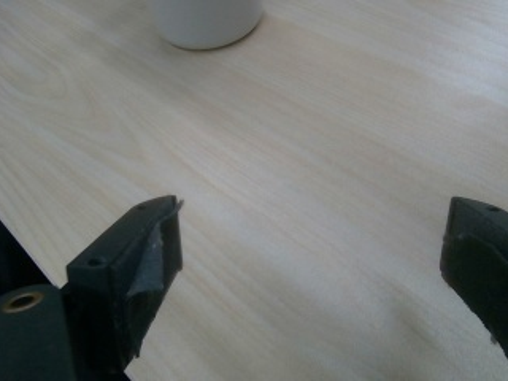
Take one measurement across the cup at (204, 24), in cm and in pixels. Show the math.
Physical size ≈ 6.2 cm
Edges: (156, 24), (256, 24)
Size in pixels = 256 - 156 = 100 px
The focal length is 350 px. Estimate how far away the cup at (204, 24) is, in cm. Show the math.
Distance = focal length × physical size / size in pixels = 350 × 6.2 / 100 = 21.7 cm
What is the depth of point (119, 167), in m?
0.167
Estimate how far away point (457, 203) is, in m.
0.090
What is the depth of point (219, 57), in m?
0.205
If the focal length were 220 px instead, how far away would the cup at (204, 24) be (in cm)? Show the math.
Distance = focal length × physical size / size in pixels = 220 × 6.2 / 100 = 13.6 cm
